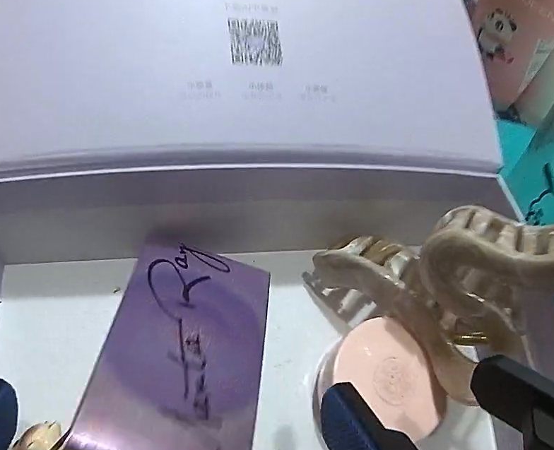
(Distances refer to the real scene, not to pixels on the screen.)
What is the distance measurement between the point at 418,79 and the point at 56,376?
0.184 m

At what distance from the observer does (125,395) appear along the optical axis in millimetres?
109

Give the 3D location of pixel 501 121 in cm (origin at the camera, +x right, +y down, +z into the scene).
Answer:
(19.8, -9.0, 33.3)

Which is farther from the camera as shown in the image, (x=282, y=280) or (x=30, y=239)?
(x=282, y=280)

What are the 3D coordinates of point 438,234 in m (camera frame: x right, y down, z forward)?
(0.057, 0.002, 0.143)

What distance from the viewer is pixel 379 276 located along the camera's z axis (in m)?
0.160

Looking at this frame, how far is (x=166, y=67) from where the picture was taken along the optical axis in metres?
0.137

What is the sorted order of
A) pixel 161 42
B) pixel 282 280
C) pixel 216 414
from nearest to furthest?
pixel 216 414 → pixel 161 42 → pixel 282 280

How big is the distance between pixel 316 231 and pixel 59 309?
0.110 metres

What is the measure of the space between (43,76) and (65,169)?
35 mm

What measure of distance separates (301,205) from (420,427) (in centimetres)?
9.4

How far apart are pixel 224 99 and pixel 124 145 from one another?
0.121 ft

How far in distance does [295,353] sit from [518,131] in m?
0.268

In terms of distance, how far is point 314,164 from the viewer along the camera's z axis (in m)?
0.150

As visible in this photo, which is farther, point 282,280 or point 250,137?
point 282,280

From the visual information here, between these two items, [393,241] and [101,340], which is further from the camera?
[393,241]

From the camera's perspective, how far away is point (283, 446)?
0.475 feet

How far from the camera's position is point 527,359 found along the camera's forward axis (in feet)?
0.506

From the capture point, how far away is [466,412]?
16.8 cm

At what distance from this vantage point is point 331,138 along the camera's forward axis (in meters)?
0.151

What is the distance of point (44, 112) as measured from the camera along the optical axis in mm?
124

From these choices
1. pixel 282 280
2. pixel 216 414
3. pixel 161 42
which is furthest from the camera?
pixel 282 280

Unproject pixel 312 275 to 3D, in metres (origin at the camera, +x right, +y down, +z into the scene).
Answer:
(0.016, 0.022, 0.188)
